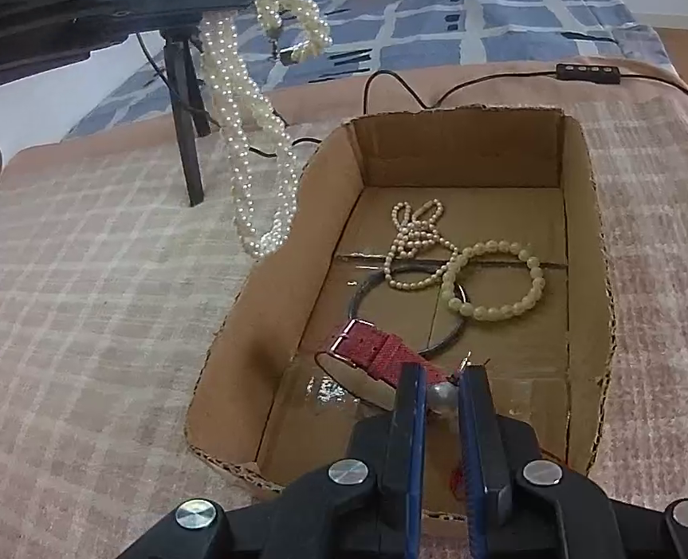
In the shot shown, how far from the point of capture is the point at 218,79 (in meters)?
0.157

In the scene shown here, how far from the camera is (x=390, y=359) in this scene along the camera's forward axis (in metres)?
0.201

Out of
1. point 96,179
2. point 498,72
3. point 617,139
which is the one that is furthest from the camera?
point 96,179

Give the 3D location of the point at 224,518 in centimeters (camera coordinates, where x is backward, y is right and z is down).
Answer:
(-7.3, -2.1, 3.9)

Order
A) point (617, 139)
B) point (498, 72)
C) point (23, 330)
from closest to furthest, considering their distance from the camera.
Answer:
point (617, 139) < point (23, 330) < point (498, 72)

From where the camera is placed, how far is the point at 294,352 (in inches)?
11.38

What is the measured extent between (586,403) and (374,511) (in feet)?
0.499

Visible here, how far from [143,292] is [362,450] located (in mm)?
332

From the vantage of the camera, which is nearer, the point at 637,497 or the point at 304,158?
the point at 637,497

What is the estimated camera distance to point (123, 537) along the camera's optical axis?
0.778 feet

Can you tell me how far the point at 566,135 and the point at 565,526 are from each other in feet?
0.955

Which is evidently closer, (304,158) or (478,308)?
(478,308)

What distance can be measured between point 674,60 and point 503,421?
1492 mm

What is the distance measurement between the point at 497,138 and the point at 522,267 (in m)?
0.098

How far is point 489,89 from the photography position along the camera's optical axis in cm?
46.0

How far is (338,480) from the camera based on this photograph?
8.0 centimetres

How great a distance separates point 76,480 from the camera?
27.0 centimetres

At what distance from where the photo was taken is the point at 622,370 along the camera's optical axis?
0.224m

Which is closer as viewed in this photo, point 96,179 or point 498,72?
point 498,72

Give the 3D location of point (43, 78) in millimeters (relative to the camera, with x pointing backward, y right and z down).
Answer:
(-742, -584, -353)

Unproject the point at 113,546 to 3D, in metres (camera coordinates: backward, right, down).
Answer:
(-0.234, -0.141, 0.154)

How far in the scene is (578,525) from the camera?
0.207ft

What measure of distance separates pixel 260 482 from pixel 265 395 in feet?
0.280
